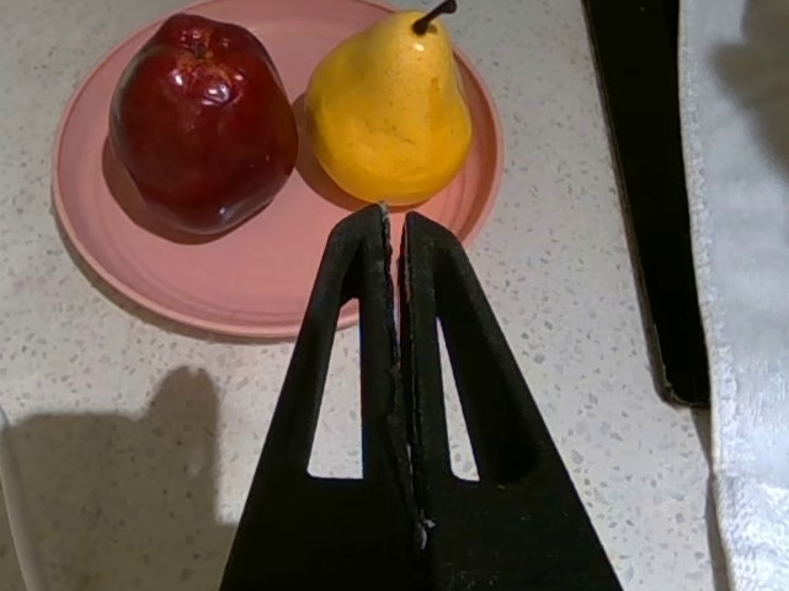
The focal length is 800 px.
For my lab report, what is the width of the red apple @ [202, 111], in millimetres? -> about 68 millimetres
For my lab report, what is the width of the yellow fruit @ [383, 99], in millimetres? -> about 63 millimetres
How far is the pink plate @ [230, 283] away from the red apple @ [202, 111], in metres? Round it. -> about 0.08 metres
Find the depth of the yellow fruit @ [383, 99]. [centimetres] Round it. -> about 31 centimetres
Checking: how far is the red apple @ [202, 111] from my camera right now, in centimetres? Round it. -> about 29 centimetres
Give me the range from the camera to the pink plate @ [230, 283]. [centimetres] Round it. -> about 34 centimetres
